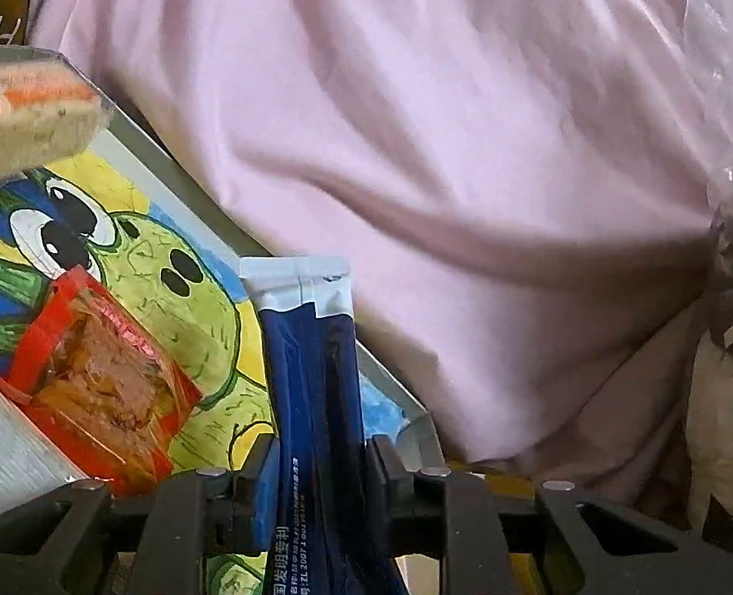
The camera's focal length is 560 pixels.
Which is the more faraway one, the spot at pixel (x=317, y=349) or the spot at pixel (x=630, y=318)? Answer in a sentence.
For the spot at pixel (x=317, y=349) versus the spot at pixel (x=630, y=318), the deeper object is the spot at pixel (x=630, y=318).
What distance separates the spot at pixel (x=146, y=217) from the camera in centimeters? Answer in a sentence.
Measured from the camera, the spot at pixel (x=146, y=217) is 31.5 centimeters away.
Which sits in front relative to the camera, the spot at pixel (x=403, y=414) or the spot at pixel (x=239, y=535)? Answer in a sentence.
Looking at the spot at pixel (x=403, y=414) and the spot at pixel (x=239, y=535), what sits nearer the lens is the spot at pixel (x=239, y=535).
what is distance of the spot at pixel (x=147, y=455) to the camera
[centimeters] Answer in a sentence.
From the viewpoint of this photo, the spot at pixel (x=147, y=455) is 14.1 centimeters away.
